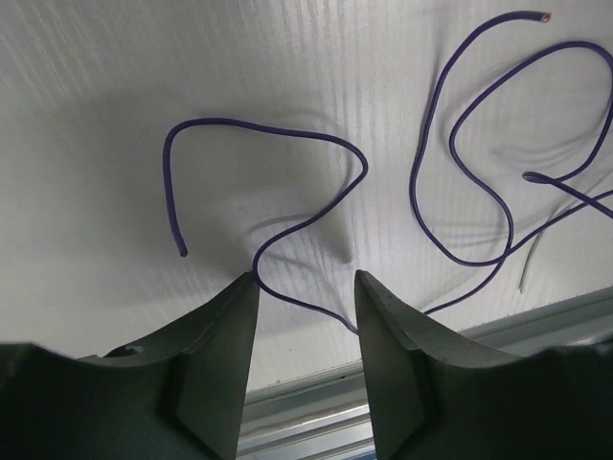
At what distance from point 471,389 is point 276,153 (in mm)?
94

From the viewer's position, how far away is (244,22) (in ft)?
0.33

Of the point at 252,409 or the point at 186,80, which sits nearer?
the point at 186,80

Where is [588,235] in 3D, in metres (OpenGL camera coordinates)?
(0.134, 0.002, -0.169)

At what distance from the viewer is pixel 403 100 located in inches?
4.66

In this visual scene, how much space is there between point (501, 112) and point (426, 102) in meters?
0.03

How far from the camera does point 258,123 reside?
0.379ft

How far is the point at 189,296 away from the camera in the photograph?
0.15 meters

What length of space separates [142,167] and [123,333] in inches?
2.94

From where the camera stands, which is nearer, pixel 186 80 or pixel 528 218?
pixel 186 80

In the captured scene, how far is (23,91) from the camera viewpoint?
3.96 inches

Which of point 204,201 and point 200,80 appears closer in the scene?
point 200,80

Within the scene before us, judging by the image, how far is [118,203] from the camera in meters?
0.12

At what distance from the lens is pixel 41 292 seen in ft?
0.45

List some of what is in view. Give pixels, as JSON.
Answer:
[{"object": "loose purple strand", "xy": [259, 127]}]

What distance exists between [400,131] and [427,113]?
0.01m

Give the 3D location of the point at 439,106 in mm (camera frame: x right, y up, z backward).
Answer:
(46, 44, -122)

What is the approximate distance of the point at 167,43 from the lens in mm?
100
